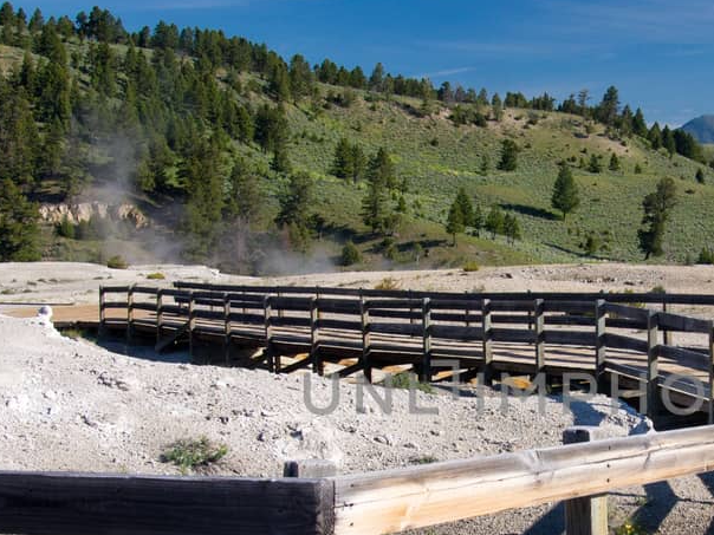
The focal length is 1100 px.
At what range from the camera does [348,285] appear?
4552cm

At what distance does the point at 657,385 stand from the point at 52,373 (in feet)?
27.6

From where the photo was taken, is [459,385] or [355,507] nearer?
[355,507]

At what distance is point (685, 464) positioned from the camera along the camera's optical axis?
436cm

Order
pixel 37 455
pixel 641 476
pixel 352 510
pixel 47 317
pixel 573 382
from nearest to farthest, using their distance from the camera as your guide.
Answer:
pixel 352 510
pixel 641 476
pixel 37 455
pixel 573 382
pixel 47 317

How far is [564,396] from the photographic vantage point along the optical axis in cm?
1677

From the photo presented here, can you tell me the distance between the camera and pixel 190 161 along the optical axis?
84925mm

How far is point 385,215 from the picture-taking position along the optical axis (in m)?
77.2

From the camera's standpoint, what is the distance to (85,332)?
31252mm

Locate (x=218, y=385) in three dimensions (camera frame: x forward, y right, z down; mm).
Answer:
(16660, -1962, 1759)

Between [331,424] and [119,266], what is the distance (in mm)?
46000

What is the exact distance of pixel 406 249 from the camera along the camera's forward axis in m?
68.8

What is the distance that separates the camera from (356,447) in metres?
14.0

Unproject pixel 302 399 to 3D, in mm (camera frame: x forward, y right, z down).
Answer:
(16594, -772, 1974)

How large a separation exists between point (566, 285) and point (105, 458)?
28734 mm

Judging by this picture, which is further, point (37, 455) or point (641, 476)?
point (37, 455)

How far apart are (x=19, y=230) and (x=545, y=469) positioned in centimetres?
7626

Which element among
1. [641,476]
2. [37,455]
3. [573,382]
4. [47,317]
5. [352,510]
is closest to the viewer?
[352,510]

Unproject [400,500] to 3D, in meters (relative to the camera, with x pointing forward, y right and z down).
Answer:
(3.25, 0.13, 0.69)

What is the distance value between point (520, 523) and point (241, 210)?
6894 centimetres

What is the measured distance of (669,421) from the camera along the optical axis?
572 inches

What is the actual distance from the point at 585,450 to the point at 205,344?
23808 mm
